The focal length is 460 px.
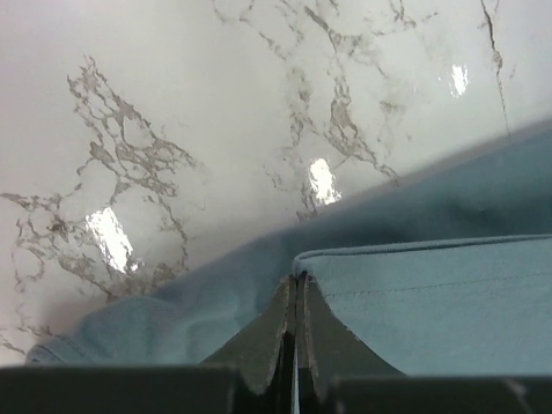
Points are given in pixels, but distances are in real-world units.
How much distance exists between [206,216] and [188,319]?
4.0 centimetres

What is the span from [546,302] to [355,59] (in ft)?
0.43

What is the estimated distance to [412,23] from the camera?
17.7 cm

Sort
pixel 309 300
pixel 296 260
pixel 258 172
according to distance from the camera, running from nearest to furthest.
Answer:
pixel 309 300, pixel 296 260, pixel 258 172

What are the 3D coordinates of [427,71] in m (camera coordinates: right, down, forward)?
(0.061, -0.055, 0.181)

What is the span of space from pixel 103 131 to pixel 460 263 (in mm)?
141

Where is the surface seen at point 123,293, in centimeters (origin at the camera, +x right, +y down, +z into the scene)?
(-5.7, 3.3, 17.3)

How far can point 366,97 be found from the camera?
17.8cm

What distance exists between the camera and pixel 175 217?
0.17 meters

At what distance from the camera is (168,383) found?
3.3 centimetres

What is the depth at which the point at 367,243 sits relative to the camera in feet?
0.60

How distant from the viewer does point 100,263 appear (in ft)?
0.55

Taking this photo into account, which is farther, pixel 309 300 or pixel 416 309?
pixel 416 309

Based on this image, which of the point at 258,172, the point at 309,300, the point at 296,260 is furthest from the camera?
the point at 258,172

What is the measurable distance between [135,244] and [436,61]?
0.14 meters

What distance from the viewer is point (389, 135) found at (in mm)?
183

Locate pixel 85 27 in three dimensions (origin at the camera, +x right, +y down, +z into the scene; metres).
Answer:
(-0.062, -0.059, 0.154)

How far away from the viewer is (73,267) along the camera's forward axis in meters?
0.17

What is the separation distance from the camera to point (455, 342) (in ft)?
0.61

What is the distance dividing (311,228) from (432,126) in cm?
6.6

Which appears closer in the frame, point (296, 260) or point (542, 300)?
point (296, 260)

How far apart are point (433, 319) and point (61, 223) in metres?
0.15
